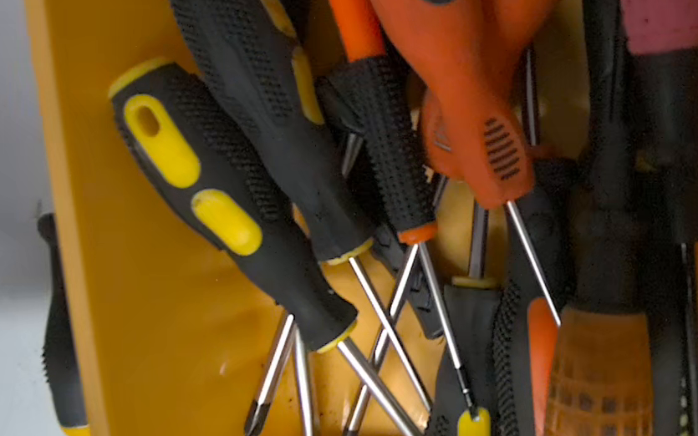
[request] What's the z-distance of the spot at pixel (240,178) from the camera?
[reply] Roughly 6.4 inches.
[request] Is the camera more than 8.5 inches away from the spot at pixel (235,38)?
[reply] No.
[request] depth check: the spot at pixel (527,167) vs the spot at pixel (176,311), which is farther
[reply] The spot at pixel (176,311).
[request] how far is it the spot at pixel (240,178) to the spot at pixel (527,167)
[reply] Roughly 3.0 inches.
[request] please estimate depth for the spot at pixel (298,174)
[reply] Roughly 6.4 inches.
[request] Could you estimate how far the spot at pixel (406,25) is from the camera?
[reply] Roughly 5.2 inches.
[request] Checking: how far is the spot at pixel (22,326) from my camera right now?
[reply] Roughly 10.6 inches.
